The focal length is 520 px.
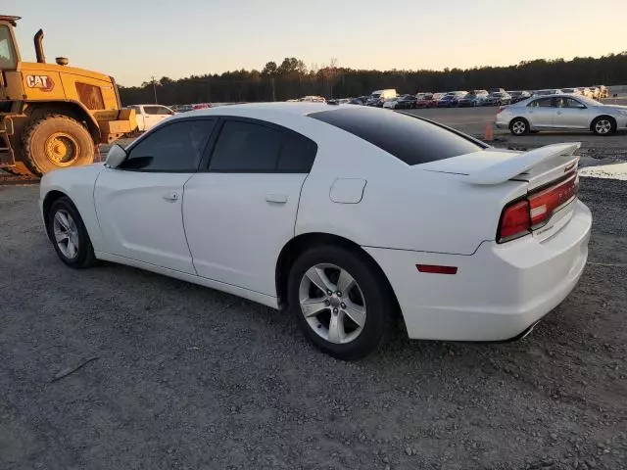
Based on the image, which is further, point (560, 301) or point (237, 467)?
point (560, 301)

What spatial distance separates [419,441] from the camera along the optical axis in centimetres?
242

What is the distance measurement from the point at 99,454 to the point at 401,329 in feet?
6.50

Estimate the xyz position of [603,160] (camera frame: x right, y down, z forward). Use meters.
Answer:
(5.87, -1.51, 10.45)

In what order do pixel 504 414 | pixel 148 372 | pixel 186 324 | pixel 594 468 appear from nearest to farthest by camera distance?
pixel 594 468 < pixel 504 414 < pixel 148 372 < pixel 186 324

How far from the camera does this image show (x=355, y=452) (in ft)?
7.77

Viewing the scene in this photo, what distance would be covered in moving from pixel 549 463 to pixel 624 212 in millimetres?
4813

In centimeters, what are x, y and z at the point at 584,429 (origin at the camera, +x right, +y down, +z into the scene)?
(126, 91, 241)

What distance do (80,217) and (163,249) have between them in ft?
4.22

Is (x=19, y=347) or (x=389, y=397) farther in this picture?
(x=19, y=347)

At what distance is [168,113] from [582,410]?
22.7 metres

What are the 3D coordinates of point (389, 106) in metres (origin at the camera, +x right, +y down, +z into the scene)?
(8.66, -14.69, 58.97)

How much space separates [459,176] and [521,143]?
12.7 metres

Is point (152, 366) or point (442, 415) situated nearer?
point (442, 415)

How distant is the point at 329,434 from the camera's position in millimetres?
2504

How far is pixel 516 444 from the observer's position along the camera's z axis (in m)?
2.35

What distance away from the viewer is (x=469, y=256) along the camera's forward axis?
254cm

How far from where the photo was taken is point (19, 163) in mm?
10266

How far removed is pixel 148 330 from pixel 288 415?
4.92ft

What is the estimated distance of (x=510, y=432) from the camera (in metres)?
2.43

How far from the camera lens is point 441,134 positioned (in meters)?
3.69

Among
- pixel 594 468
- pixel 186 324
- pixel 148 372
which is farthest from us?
pixel 186 324

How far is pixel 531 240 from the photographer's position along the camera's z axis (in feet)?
8.72
